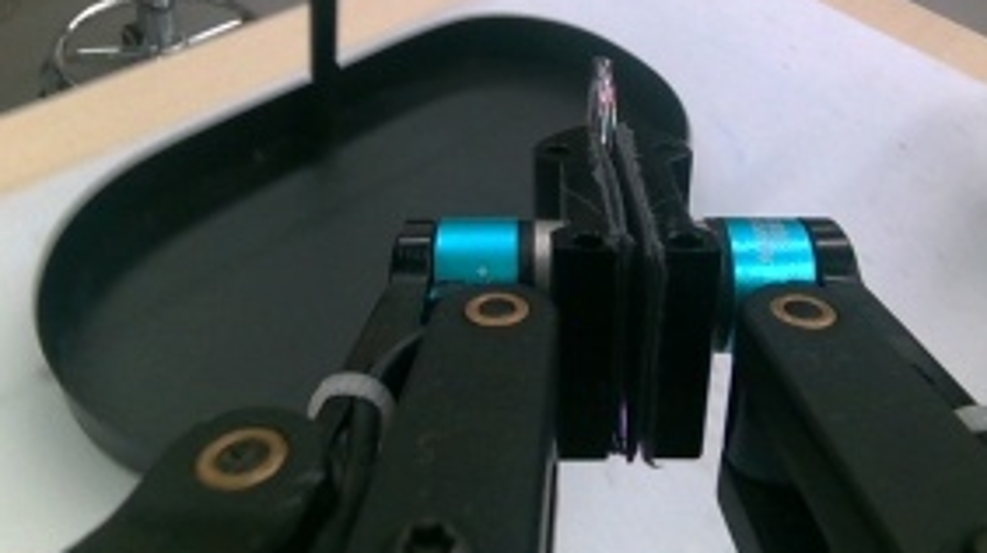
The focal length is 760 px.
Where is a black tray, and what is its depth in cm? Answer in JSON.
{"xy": [211, 281], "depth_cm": 29.6}
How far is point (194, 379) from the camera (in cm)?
26.5
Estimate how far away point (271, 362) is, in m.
0.276
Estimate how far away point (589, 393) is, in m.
0.085
